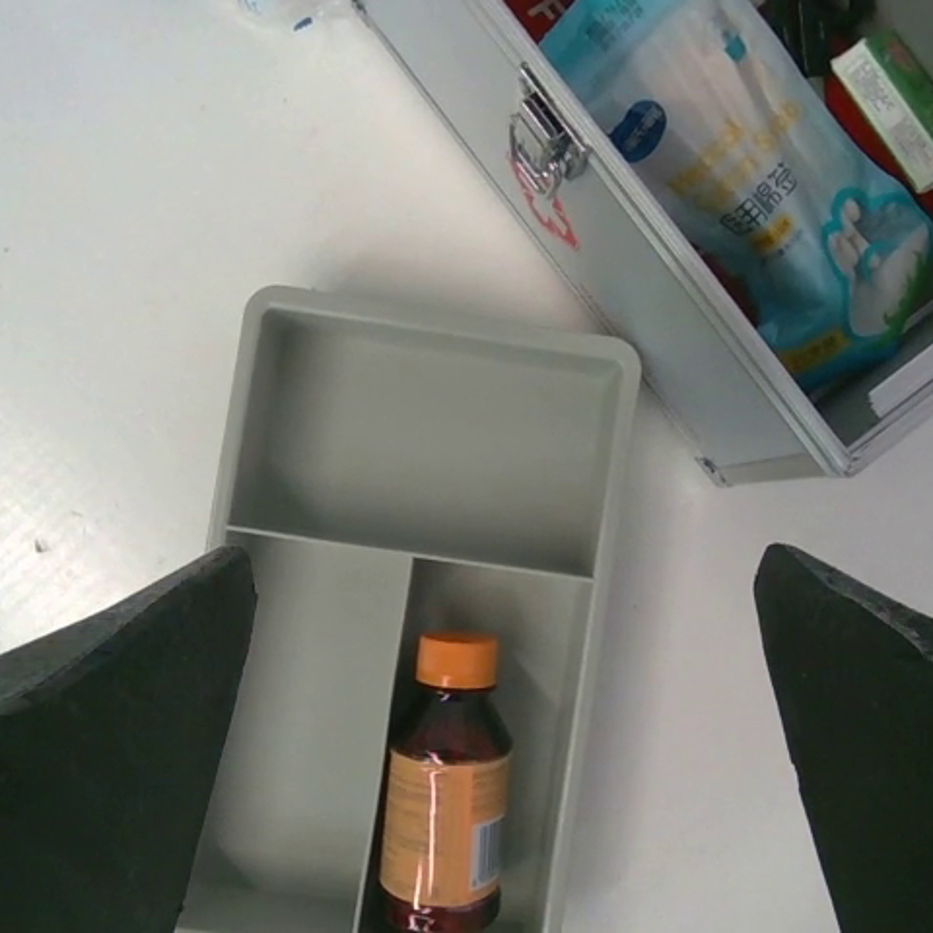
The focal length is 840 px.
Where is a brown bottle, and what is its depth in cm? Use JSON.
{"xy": [451, 799], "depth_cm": 28.4}
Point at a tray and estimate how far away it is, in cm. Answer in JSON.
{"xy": [422, 420], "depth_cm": 33.2}
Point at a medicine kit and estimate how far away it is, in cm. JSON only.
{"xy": [650, 288], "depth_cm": 25.5}
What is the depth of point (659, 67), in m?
0.282
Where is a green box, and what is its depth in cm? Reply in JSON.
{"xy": [902, 107], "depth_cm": 29.6}
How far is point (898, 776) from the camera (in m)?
0.096
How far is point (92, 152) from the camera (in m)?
0.330
